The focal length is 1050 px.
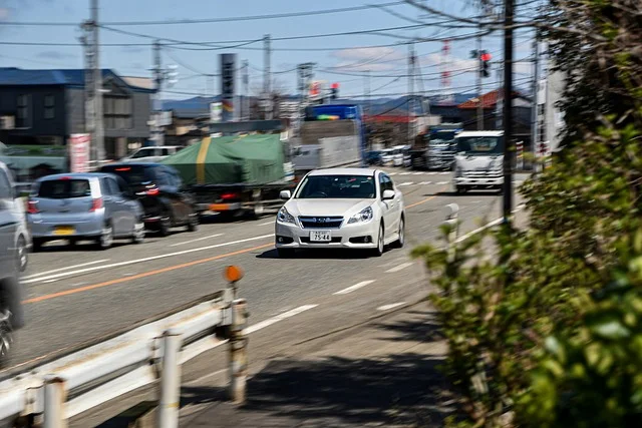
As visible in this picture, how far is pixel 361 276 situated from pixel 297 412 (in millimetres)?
9001

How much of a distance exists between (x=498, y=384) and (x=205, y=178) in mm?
27550

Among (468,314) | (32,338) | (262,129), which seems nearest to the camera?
(468,314)

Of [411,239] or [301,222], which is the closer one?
[411,239]

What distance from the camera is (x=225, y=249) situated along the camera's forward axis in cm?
2152

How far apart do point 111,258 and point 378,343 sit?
10.9 m

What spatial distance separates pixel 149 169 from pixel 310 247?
8536 millimetres

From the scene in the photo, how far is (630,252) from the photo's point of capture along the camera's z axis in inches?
109

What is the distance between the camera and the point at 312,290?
47.7ft

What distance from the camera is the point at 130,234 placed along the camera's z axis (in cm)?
2314

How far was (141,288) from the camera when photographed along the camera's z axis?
591 inches

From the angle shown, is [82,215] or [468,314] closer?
[468,314]

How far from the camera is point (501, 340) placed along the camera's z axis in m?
3.95

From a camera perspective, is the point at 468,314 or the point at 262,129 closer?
the point at 468,314

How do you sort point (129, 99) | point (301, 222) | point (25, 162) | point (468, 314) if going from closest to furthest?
point (468, 314) < point (301, 222) < point (25, 162) < point (129, 99)

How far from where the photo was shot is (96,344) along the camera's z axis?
5.39 meters

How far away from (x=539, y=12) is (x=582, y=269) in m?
2.24

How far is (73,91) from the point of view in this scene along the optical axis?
2697 inches

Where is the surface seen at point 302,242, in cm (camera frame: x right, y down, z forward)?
(-33, 49, 1855)

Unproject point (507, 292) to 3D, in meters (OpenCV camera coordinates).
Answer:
(0.74, 0.31, 4.18)

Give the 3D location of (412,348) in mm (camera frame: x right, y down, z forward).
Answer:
(856, 1254, 9820)

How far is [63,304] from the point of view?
13336mm

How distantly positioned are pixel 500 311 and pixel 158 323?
2.84m
